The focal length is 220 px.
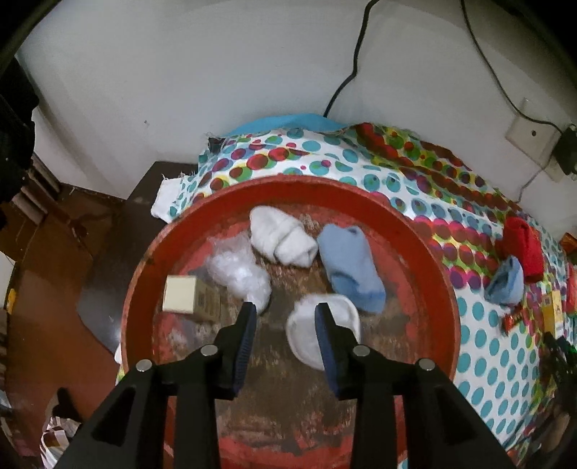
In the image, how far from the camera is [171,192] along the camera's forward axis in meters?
0.47

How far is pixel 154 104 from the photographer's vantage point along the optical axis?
1.165 ft

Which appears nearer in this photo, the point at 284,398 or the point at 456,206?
the point at 284,398

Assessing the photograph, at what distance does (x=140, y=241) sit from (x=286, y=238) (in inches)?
15.54

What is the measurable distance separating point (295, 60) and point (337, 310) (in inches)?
12.59

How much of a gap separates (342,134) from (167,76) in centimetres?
35.2

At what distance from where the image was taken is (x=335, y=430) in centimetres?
15.1

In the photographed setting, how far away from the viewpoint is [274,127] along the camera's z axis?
29.5 centimetres

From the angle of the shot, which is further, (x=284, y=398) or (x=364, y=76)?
(x=364, y=76)

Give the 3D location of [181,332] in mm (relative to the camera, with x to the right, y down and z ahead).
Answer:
(-106, 86, 199)

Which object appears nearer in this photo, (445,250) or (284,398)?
(284,398)

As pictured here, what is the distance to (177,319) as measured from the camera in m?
0.20

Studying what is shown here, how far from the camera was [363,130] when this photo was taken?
0.901 feet

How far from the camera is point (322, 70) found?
9.15 inches

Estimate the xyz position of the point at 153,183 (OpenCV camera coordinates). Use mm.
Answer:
(-353, -177, 502)

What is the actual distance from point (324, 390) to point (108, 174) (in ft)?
3.81

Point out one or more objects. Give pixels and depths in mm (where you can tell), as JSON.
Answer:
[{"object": "blurry white cloth", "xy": [307, 337]}, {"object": "blue sock", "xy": [352, 267], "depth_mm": 168}, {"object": "red tray", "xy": [426, 260], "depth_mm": 191}, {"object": "small box", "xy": [180, 299], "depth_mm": 152}, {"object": "white roll", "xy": [281, 236], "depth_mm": 203}]

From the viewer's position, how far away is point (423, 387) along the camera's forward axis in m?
0.05
